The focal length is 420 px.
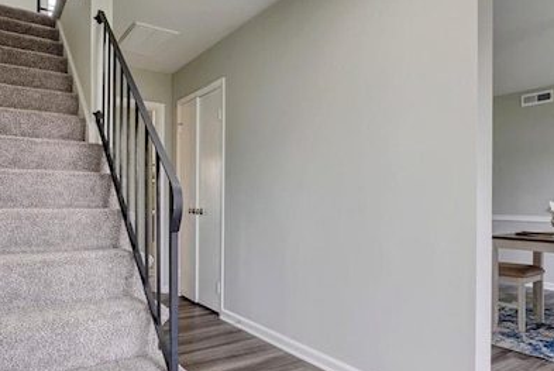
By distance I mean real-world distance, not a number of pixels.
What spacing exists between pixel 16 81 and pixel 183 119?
1.80 m

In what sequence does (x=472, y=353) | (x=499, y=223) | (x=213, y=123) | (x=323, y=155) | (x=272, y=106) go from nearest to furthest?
1. (x=472, y=353)
2. (x=323, y=155)
3. (x=272, y=106)
4. (x=213, y=123)
5. (x=499, y=223)

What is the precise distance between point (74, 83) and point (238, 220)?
1.65 meters

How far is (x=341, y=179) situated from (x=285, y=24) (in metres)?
1.27

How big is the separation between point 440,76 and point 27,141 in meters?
2.24

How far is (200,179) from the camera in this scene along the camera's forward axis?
4190 millimetres

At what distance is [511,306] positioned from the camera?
4.11m

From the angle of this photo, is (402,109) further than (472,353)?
Yes

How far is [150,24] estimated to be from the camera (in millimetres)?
3410

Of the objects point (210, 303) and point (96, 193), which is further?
point (210, 303)

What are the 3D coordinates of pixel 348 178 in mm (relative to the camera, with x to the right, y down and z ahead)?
(427, -38, 2502)

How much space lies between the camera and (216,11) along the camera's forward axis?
10.7ft

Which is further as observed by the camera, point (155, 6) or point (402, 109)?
point (155, 6)

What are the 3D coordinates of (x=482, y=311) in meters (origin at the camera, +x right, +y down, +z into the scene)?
(0.92, 0.56, 1.85)

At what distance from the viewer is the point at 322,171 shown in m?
2.71

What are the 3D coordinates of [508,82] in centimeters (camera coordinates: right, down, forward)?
(275, -122, 509)

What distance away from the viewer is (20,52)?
3100 mm

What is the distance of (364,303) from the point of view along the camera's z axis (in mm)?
2360

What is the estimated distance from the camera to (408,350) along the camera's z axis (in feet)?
6.90

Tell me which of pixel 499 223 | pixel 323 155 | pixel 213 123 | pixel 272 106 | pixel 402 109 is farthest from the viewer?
pixel 499 223

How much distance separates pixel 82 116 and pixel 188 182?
167 cm

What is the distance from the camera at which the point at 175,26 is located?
3458 mm

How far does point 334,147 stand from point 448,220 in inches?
35.1
